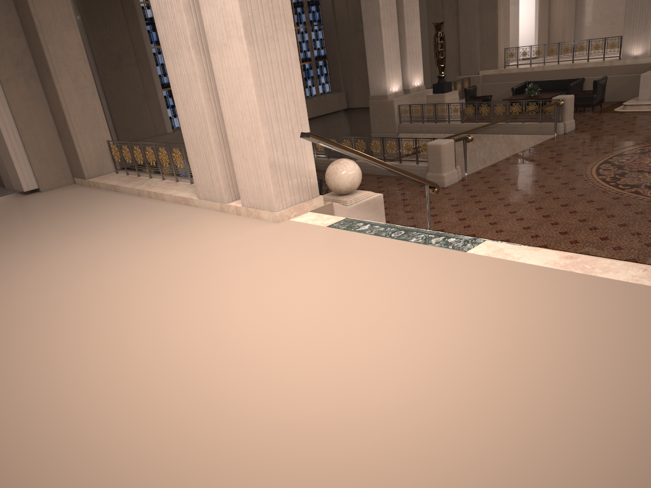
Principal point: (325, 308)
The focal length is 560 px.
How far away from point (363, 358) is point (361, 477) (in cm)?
106

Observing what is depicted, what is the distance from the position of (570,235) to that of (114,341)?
5995mm

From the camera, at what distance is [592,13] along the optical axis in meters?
21.1

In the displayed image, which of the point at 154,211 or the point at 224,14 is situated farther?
the point at 154,211

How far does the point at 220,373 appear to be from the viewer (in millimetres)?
3648

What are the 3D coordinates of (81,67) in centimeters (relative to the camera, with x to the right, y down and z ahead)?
(-437, -432, 1002)

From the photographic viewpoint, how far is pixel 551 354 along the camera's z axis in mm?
3303

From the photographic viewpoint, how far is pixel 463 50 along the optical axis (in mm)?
19324

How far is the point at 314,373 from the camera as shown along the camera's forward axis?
3.49 m

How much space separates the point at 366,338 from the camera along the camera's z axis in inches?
149

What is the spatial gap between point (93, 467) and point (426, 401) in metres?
1.81

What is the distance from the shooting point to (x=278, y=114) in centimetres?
624

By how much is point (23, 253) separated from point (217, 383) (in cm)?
472

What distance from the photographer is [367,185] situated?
11.6 meters

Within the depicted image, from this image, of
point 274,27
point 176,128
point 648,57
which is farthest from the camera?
point 176,128

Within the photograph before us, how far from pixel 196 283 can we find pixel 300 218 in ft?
6.22

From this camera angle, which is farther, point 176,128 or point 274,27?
point 176,128

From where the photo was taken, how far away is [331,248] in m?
5.51

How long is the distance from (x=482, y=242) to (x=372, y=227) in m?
1.27

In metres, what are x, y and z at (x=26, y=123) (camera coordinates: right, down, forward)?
(-5.47, -3.38, 10.25)

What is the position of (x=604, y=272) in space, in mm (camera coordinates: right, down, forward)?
(2082, -264, 4174)

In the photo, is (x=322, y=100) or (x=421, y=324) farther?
(x=322, y=100)

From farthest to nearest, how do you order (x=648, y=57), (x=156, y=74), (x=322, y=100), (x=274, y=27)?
1. (x=322, y=100)
2. (x=156, y=74)
3. (x=648, y=57)
4. (x=274, y=27)
